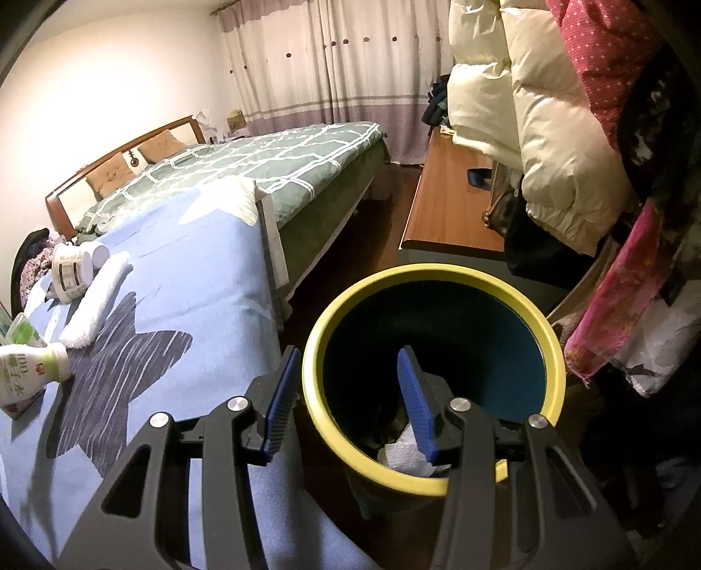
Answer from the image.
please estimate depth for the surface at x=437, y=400 It's about 8.1 cm away.
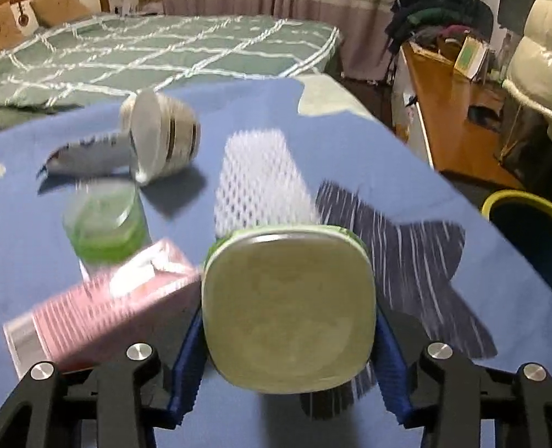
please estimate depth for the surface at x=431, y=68 It's about 139.5 cm away.
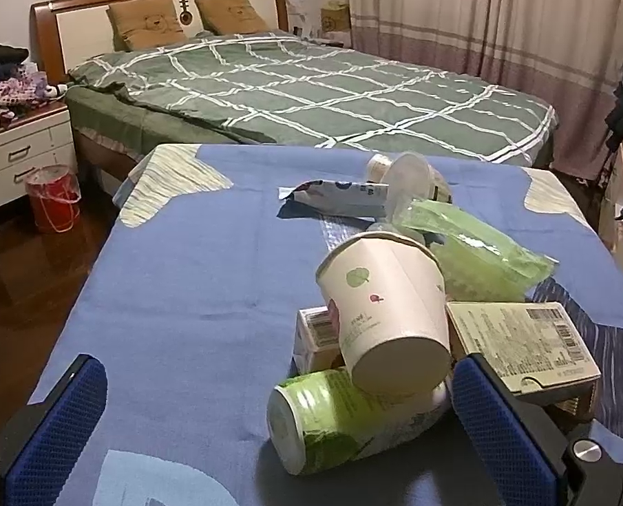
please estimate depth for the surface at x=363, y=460 It's about 24.2 cm away.
